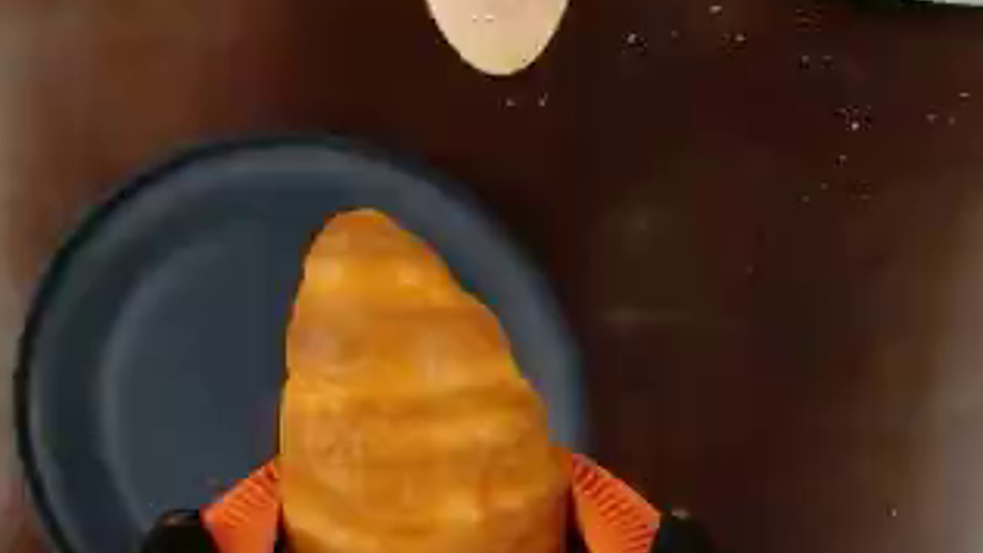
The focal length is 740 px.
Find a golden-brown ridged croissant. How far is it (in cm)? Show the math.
Pixel: (421, 470)
Edges: (282, 493), (565, 509)
Size in the image = sqrt((565 - 282)^2 + (509 - 493)^2) = 283 px
Real size ≈ 6.3 cm
Distance = focal length * real size / size in the image = 740 * 6.3 / 283 = 16.5 cm
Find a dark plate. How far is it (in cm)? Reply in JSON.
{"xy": [153, 368], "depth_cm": 33.9}
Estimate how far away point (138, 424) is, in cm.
34.4
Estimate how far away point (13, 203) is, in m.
0.336
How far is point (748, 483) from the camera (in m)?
0.326
